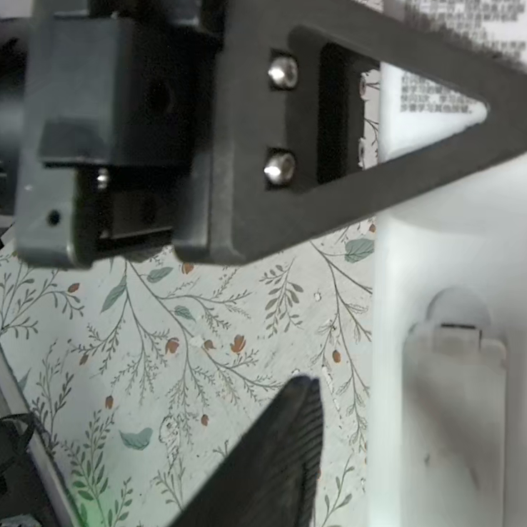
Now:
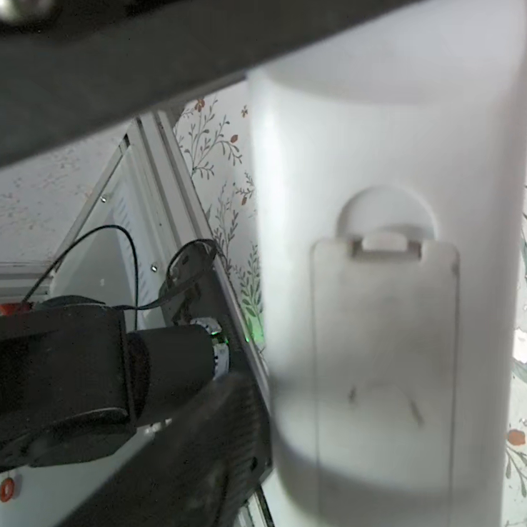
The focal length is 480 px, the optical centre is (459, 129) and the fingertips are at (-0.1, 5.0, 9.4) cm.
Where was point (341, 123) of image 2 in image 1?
[433, 245]
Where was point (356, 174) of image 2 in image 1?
[441, 279]
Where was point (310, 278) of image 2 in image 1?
[405, 353]
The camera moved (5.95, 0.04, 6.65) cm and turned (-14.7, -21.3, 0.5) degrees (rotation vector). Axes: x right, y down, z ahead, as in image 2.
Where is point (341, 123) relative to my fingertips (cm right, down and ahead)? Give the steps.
Same point in image 1: (433, 245)
Lens distortion: small
Without the rotation = (433, 245) rotated by (14.7, 21.3, -0.5) degrees = (616, 120)
Parallax in x = 616 − 341 = 275 px
Pixels from centre = 616 − 459 = 157 px
Depth = (focal length × move right − pixels from centre × move ahead) ÷ parallax = (480 × 5.95 − 157 × 6.65) ÷ 275 = (2856 − 1044.05) ÷ 275 = 1811.95 ÷ 275 = 6.6 cm
Right of the camera = (x − centre x) × depth ÷ focal length = (341 − 459) × 6.6 ÷ 480 = -1.6 cm
Down from the camera = (y − centre y) × depth ÷ focal length = (123 − 129) × 6.6 ÷ 480 = -0.1 cm
From the fingertips = (right, down, depth) − fingertips = (-1.6, -0.1, 6.6) − (-0.1, 5.0, 9.4) = (-1.5, -5.1, -2.8) cm
Is that point where the fingertips would close? no
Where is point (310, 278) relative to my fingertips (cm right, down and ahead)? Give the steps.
Same point in image 1: (405, 353)
Lens distortion: small
Without the rotation = (405, 353) rotated by (14.7, 21.3, -0.5) degrees = (586, 219)
Parallax in x = 586 − 310 = 276 px
Pixels from centre = 586 − 459 = 127 px
Depth = (focal length × move right − pixels from centre × move ahead) ÷ parallax = (480 × 5.95 − 127 × 6.65) ÷ 276 = (2856 − 844.55) ÷ 276 = 2011.45 ÷ 276 = 7.3 cm
Right of the camera ≈ -2.3 cm
Down from the camera ≈ 2.1 cm
From the fingertips = (right, down, depth) − fingertips = (-2.3, 2.1, 7.3) − (-0.1, 5.0, 9.4) = (-2.2, -2.9, -2.1) cm
Is that point where the fingertips would close? no
